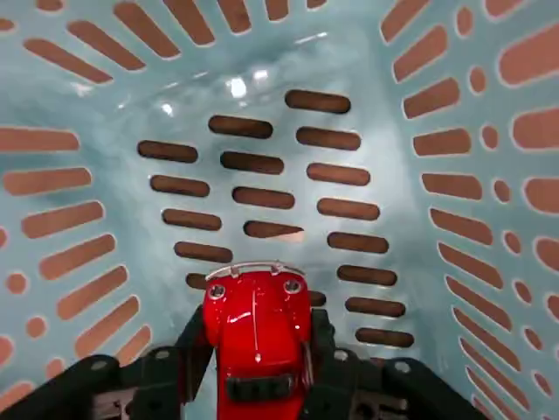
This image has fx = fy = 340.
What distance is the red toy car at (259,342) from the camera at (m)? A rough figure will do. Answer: 0.13
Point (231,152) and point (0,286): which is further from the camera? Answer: point (231,152)
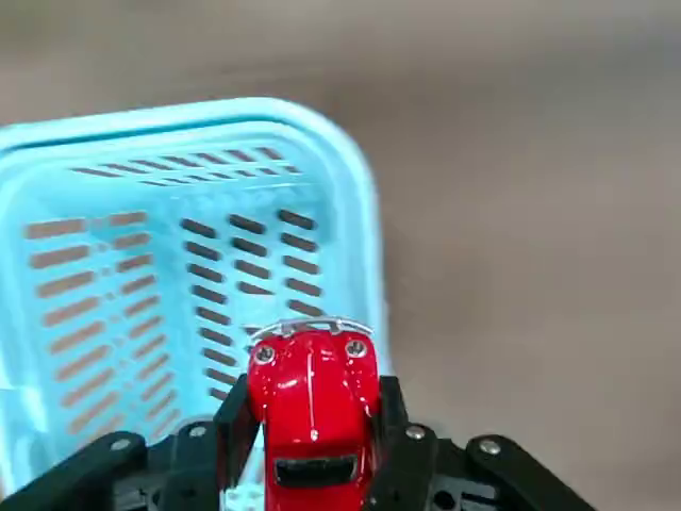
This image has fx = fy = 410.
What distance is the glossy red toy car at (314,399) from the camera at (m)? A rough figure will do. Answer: 0.13
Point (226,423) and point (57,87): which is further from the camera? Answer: point (57,87)
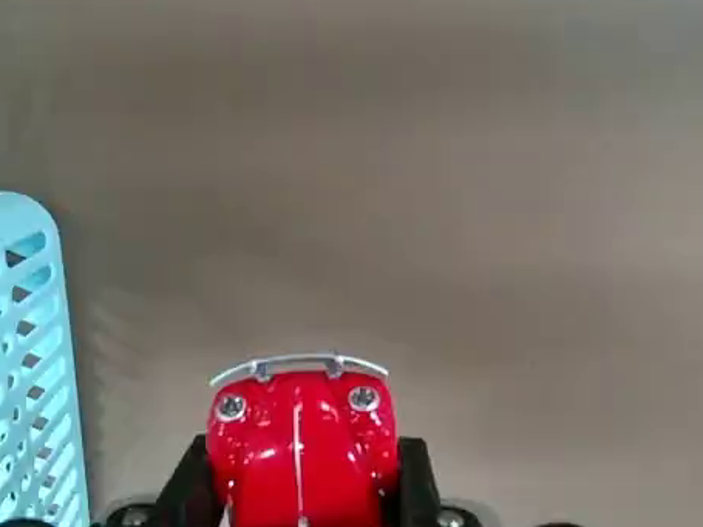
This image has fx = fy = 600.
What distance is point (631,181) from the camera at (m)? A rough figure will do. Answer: 0.35
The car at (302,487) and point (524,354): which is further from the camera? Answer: point (524,354)
